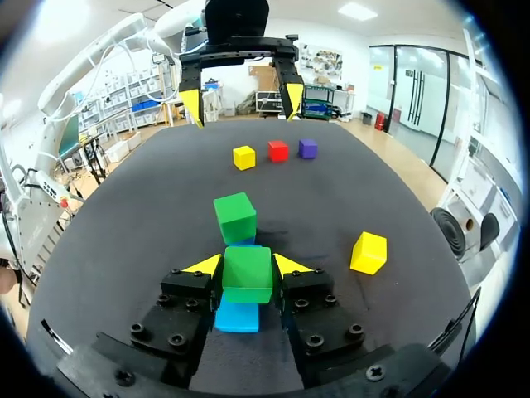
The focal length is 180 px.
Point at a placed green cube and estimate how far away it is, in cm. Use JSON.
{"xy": [234, 217], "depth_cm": 13.7}
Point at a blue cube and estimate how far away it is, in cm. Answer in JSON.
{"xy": [238, 316], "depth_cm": 9.8}
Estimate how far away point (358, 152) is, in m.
0.38
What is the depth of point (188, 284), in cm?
6.2
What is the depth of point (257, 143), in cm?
40.6
